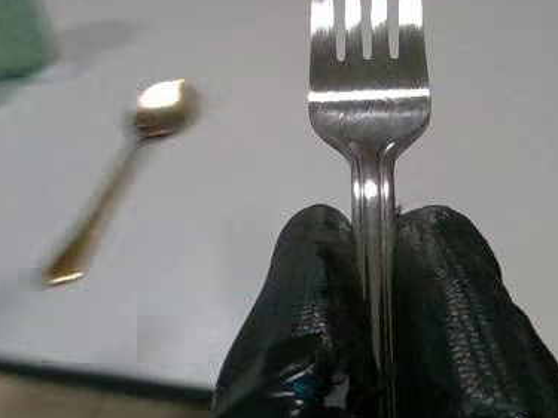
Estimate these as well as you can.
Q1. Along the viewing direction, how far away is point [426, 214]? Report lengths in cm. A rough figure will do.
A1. ~9 centimeters

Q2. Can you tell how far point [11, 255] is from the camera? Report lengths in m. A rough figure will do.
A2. ~0.29 meters

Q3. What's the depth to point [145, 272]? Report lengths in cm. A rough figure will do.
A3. ~27 centimeters

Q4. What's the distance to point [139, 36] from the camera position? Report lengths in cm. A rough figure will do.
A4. ~49 centimeters

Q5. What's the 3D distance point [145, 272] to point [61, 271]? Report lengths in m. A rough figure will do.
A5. ~0.04 meters

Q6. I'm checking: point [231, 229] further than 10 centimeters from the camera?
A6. yep

